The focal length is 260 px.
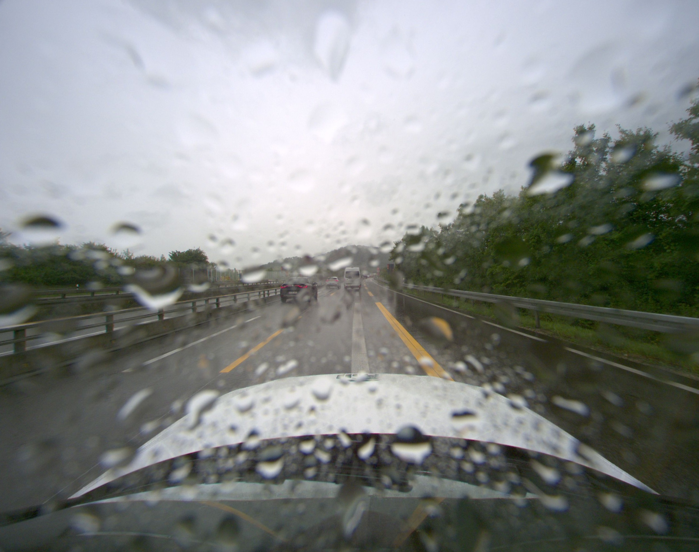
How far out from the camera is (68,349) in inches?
189

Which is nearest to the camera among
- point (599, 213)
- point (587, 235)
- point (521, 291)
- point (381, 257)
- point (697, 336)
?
point (697, 336)

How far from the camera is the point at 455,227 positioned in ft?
70.2

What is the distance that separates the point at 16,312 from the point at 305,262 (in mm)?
57330

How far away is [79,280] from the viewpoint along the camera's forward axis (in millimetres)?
36129

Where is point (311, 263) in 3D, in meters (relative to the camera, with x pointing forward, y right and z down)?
(67.91, -11.14, -2.74)

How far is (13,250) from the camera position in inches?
1192

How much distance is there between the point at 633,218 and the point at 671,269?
8.80 feet

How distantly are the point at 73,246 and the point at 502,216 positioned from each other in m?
53.5

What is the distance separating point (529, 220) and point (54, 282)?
165 feet

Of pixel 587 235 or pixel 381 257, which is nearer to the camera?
pixel 587 235

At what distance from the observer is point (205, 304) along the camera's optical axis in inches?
362

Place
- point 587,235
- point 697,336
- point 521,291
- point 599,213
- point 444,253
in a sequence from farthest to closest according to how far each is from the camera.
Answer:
point 444,253 > point 521,291 > point 587,235 > point 599,213 > point 697,336

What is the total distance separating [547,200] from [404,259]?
36873 millimetres

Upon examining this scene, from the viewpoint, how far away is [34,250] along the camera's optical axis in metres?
31.9

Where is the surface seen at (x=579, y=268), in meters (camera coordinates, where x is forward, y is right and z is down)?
(9.96, 8.56, -0.22)

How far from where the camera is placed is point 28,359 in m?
4.26

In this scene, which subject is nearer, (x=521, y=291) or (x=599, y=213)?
(x=599, y=213)

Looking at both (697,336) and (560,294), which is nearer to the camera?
(697,336)

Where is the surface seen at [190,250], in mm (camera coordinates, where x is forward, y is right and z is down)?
(61956, -38856, -5543)

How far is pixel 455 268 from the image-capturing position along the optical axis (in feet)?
76.5

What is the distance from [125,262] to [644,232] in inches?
2616

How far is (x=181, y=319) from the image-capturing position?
7.93 meters
